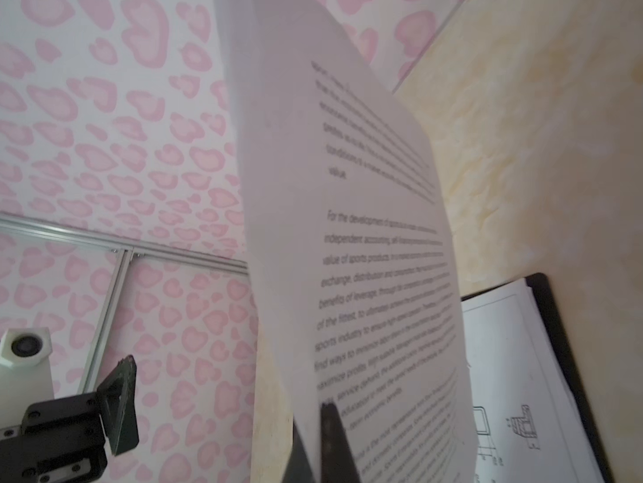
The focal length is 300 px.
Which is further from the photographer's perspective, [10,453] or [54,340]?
[54,340]

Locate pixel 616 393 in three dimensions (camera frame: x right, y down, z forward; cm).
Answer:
(19.0, 9.2, 19.0)

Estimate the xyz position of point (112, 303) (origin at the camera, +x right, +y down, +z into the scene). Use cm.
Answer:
(-55.1, 15.4, 77.8)

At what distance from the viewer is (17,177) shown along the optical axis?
26.17 inches

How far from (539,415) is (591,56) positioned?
10.61 inches

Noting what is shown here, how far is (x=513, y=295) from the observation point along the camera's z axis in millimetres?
257

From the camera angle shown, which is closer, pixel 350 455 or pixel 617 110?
pixel 350 455

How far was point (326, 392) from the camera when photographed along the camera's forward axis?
0.267 feet

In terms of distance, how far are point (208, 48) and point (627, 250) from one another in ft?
1.782

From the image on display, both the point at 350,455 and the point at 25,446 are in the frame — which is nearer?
the point at 350,455

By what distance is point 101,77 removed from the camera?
49.7cm

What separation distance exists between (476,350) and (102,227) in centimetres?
93.5

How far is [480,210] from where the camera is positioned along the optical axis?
0.305 m

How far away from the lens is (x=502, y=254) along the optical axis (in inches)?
10.85

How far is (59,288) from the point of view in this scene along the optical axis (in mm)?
758

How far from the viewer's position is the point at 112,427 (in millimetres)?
256

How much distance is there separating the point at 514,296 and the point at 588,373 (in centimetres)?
6.8

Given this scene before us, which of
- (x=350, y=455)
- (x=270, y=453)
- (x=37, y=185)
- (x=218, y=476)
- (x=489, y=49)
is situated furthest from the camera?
(x=218, y=476)

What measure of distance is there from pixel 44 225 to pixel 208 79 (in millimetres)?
638

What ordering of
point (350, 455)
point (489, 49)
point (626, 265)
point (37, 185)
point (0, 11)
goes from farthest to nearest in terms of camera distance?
point (37, 185), point (0, 11), point (489, 49), point (626, 265), point (350, 455)

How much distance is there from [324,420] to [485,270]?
259 millimetres

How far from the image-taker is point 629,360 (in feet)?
0.615

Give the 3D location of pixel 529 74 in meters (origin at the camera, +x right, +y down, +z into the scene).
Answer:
(0.199, -0.149, 0.291)
